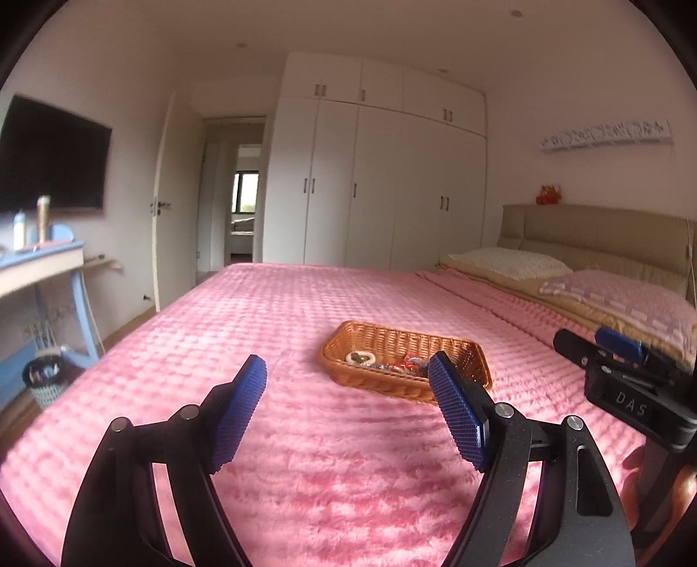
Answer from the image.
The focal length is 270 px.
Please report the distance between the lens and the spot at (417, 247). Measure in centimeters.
236.8 cm.
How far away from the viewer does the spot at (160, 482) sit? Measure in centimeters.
The camera is 17.5 cm from the spot at (160, 482).
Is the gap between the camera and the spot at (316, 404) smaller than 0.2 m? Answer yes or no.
No.
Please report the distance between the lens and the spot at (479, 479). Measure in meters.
0.234 m, roughly.
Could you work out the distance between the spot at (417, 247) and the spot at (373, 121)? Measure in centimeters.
Roughly 121.4 cm in a straight line.
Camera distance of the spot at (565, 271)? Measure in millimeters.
Estimated at 1058 mm.
